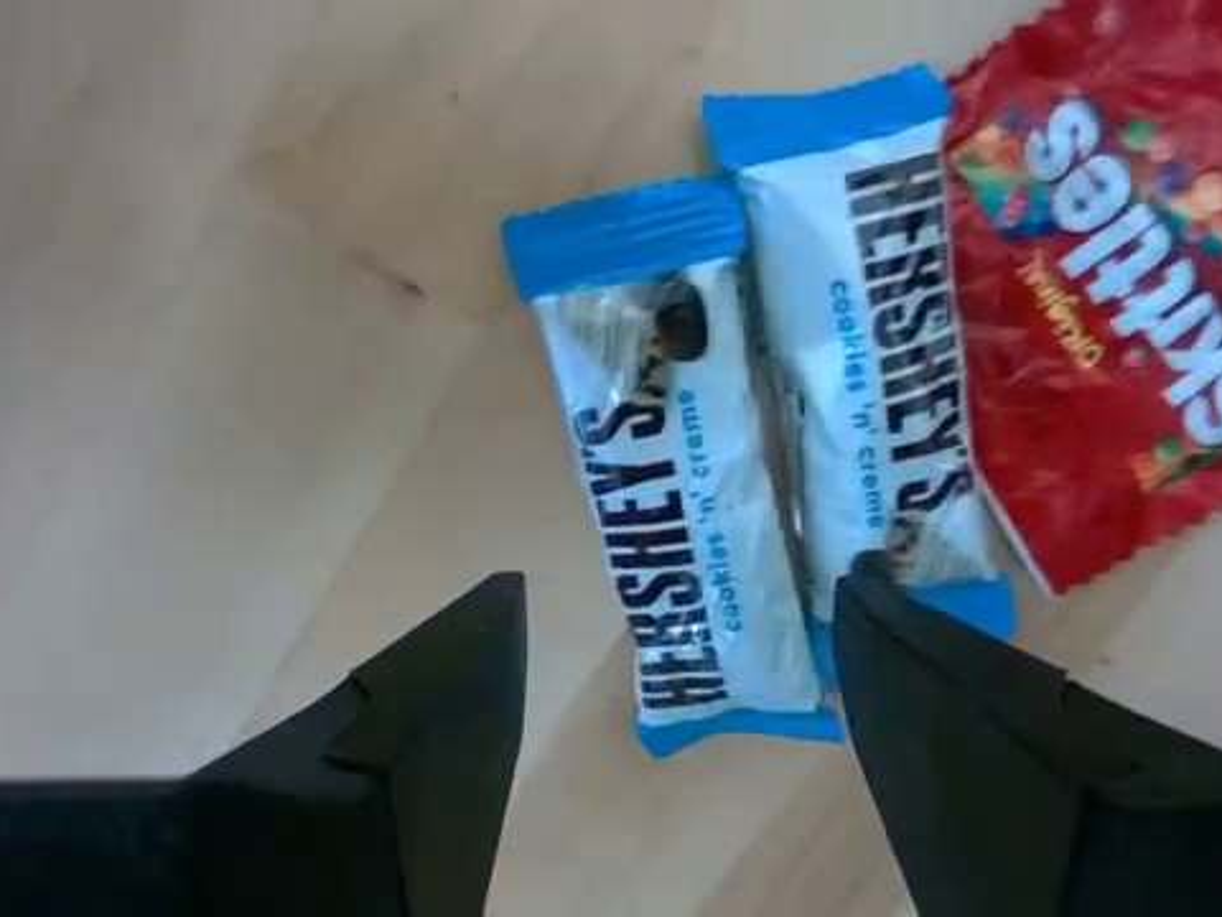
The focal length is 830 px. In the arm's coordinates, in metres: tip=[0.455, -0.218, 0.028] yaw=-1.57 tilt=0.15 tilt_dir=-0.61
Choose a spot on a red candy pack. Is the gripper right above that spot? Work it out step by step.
Red candy pack: pixel (1174, 327)
Going straight down, the gripper lands at: (666, 569)
Gap right in the picture: about 0.077 m
Gap up in the picture: about 0.035 m
Picture right, in the arm's axes = (cos(yaw), sin(yaw)) = (cos(-1.57), sin(-1.57)) = (0.001, -1.000)
Picture up, in the arm's axes = (-sin(yaw), cos(yaw)) = (1.000, 0.001)
Move = gap right * picture right + gap up * picture up = 0.077 * (0.001, -1.000) + 0.035 * (1.000, 0.001) = (0.035, -0.077) m
Goal = tip + move = (0.455, -0.218) + (0.035, -0.077) = (0.490, -0.295) m
Length of the move = sqrt(0.035^2 + (-0.077)^2) = 0.085 m
Lined up (within 0.02 m)? 0.085 >= 0.02, so no
